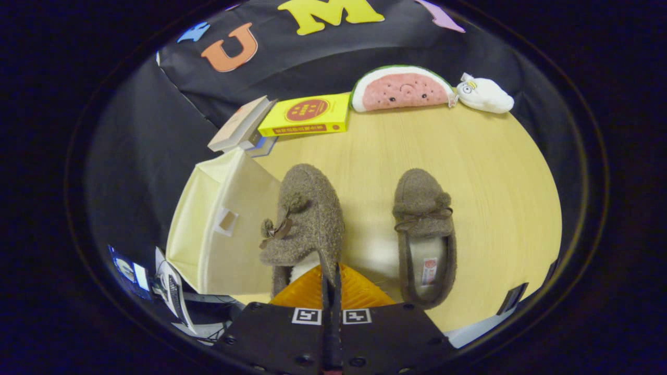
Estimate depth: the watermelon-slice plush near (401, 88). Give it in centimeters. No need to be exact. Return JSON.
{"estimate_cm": 34}
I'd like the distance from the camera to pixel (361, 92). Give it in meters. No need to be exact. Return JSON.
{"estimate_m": 0.38}
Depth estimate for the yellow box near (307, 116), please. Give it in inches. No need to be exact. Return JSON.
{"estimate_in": 17}
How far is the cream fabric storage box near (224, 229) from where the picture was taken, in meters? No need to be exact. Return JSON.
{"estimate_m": 0.18}
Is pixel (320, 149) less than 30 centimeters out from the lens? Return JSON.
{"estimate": false}
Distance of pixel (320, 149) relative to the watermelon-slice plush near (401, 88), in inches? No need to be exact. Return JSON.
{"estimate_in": 12}
